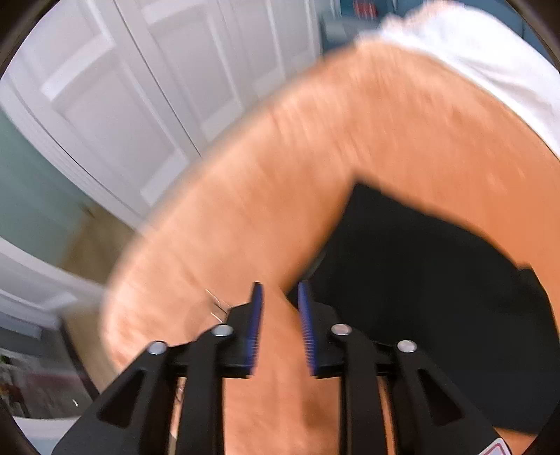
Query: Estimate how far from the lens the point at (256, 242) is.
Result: 10.0 inches
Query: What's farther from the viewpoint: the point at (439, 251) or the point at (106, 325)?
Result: The point at (106, 325)
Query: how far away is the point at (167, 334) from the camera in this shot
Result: 8.6 inches
